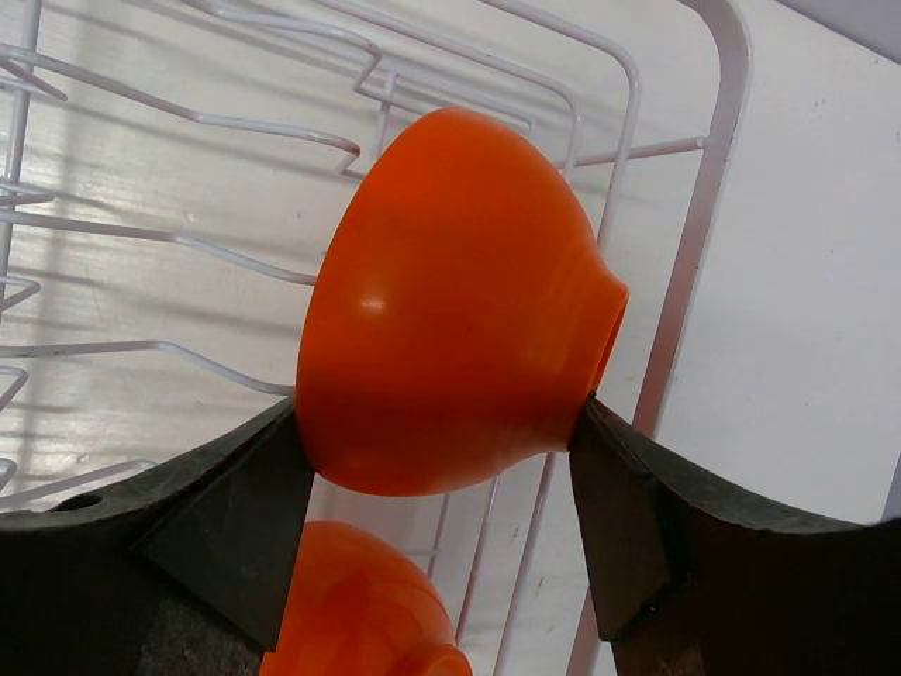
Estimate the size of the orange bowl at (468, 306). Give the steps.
Actual size ≈ 9.5 cm
Edges: (395, 495), (529, 144)
Size in pixels = sqrt((529 - 395)^2 + (495 - 144)^2) = 376 px
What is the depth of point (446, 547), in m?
0.27
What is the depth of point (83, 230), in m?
0.20
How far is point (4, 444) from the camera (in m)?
0.20
